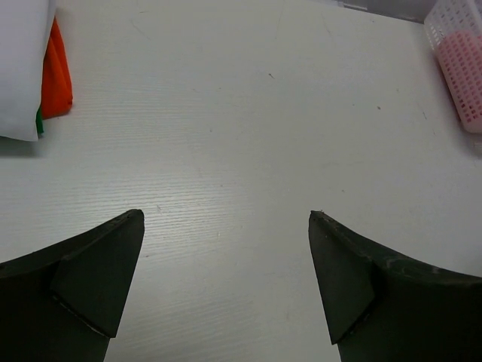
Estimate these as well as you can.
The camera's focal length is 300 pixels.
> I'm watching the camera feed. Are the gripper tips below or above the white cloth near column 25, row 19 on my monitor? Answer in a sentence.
The gripper tips appear below the white cloth near column 25, row 19 in the picture.
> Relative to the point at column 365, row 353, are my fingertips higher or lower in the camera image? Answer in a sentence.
In the camera image, the fingertips appear higher than the point at column 365, row 353.
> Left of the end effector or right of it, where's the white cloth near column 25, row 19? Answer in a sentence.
Pretty sure it's left.
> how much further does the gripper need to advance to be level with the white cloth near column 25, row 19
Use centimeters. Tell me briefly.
About 19.6 cm, forward only.
